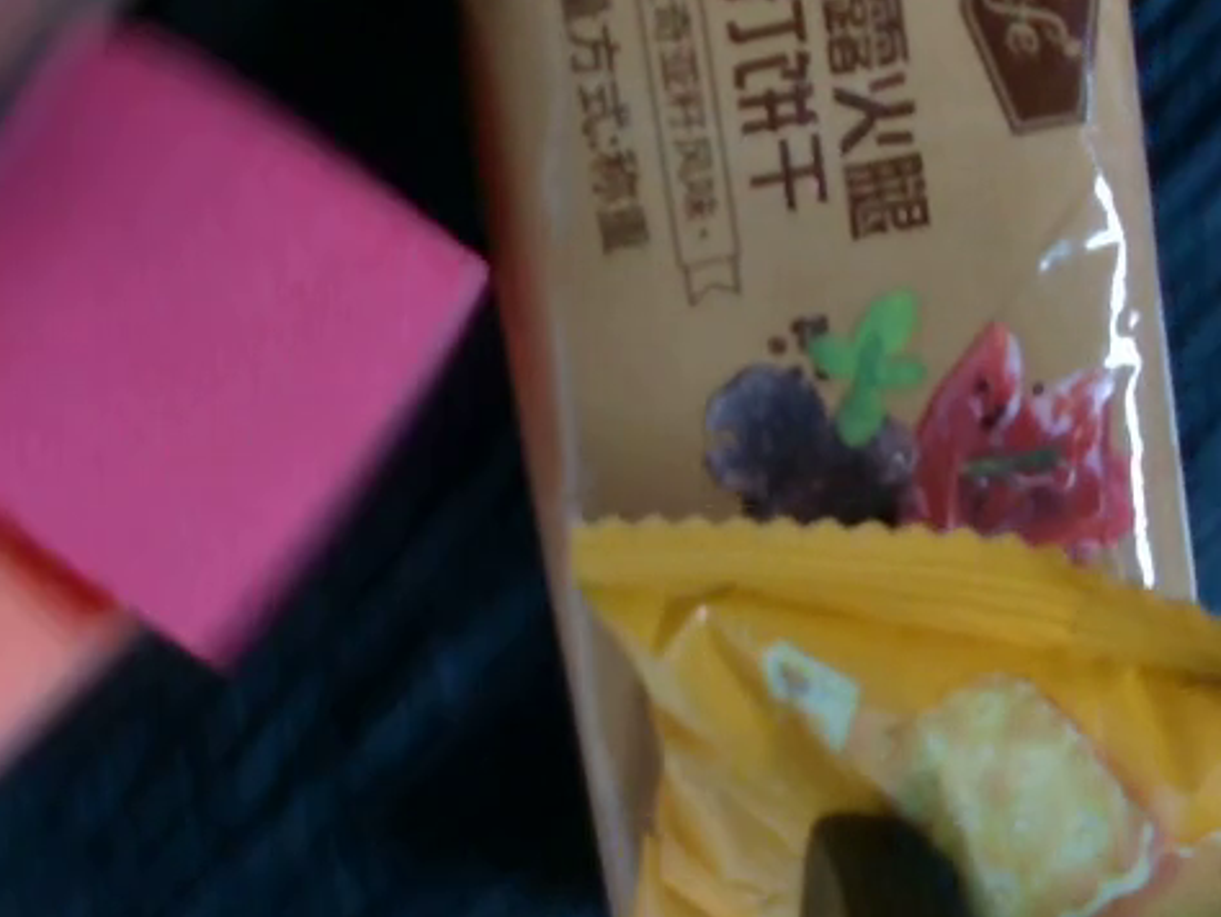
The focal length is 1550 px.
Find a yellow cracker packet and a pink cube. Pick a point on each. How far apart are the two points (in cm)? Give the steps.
Yellow cracker packet: at (926, 737), depth ≈ 10.7 cm
Pink cube: at (153, 336), depth ≈ 12.1 cm
Offset in the image plane ≈ 6.3 cm
Depth offset = 12.1 − 10.7 = 1.4 cm
Total distance = √(offset in the image plane² + depth offset²) = √(6.3² + 1.4²) = 6.5 cm
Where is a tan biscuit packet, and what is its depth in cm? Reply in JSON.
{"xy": [820, 220], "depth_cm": 12.7}
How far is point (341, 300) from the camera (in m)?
0.119
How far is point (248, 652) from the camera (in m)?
0.161
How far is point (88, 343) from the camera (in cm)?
12.2
